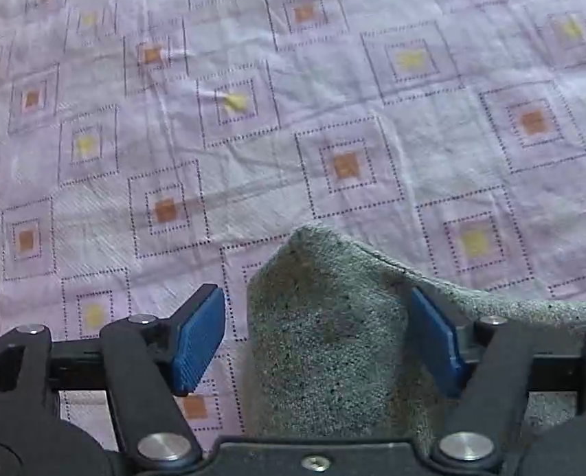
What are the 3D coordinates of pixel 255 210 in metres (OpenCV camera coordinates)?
(-0.016, -0.011, 0.212)

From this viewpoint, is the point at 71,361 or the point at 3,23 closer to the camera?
the point at 71,361

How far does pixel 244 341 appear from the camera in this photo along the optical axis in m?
0.199

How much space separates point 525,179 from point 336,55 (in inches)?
3.97

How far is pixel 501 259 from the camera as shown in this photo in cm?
18.3

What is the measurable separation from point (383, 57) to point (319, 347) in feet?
0.432

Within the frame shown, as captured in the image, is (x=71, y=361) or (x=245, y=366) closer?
(x=71, y=361)

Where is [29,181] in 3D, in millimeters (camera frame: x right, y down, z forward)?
(-140, -26, 245)

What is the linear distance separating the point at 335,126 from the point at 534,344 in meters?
0.143

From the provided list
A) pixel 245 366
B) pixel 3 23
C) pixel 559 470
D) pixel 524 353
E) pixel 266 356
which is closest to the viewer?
pixel 559 470

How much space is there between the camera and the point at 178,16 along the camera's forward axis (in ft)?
0.826

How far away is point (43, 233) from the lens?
0.771 ft

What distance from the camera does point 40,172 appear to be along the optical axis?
0.804 ft

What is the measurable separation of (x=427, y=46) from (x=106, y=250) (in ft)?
0.567

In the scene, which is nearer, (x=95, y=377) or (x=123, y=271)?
(x=95, y=377)

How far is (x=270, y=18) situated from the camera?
9.40 inches

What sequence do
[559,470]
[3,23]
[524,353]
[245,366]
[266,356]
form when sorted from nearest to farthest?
[559,470], [524,353], [266,356], [245,366], [3,23]

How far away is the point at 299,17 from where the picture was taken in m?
0.234

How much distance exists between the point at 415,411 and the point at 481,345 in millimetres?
66

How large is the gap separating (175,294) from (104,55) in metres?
0.141

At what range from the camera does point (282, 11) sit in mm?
238

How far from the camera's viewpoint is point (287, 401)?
0.164 meters

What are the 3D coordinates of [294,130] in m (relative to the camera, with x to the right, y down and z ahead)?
(0.000, -0.046, 0.217)
